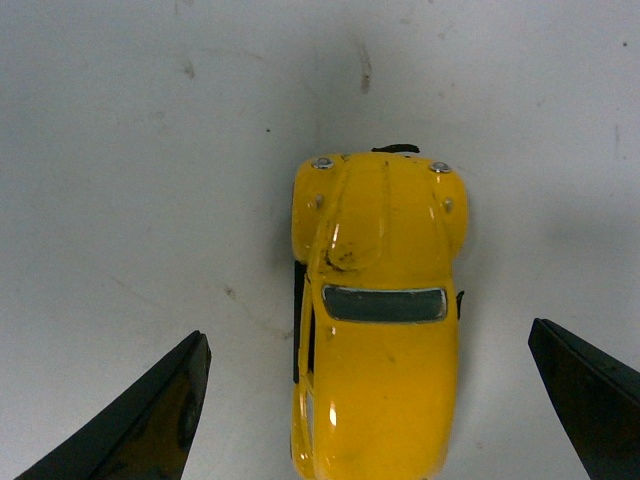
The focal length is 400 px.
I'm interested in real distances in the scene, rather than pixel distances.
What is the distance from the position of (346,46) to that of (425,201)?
6.0cm

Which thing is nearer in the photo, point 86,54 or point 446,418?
point 446,418

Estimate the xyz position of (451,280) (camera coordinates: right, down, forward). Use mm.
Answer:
(33, 9, 99)

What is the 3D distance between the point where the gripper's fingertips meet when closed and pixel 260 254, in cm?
4.0

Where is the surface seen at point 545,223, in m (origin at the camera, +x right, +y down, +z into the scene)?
(0.076, -0.007, 0.134)

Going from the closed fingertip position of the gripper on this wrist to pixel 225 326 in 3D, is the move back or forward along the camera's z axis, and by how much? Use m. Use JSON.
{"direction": "forward", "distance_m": 0.025}

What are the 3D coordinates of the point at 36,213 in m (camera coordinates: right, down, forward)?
(-0.086, -0.010, 0.120)

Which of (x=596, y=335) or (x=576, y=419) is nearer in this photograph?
(x=576, y=419)

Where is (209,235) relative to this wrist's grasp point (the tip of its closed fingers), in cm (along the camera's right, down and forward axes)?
(-4.2, -2.5, 2.2)

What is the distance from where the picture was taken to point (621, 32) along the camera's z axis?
5.17 inches

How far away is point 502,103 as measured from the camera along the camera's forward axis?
13.0cm

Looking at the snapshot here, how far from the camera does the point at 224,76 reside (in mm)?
121

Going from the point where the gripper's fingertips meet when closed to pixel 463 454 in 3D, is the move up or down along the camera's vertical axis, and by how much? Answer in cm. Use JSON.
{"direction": "down", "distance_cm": 5.0}

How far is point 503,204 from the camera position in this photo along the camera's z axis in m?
0.132

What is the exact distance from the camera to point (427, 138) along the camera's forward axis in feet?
0.423

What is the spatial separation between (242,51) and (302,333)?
86mm

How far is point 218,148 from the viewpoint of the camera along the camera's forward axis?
122 millimetres

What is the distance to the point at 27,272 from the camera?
121mm

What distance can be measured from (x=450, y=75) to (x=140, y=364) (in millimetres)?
135

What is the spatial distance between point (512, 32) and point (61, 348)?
17.6 centimetres

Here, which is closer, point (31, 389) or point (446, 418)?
point (446, 418)

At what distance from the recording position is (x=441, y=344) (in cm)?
9.4

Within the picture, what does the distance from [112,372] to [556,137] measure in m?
0.163

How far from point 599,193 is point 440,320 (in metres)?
0.085

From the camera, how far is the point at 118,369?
0.124 meters
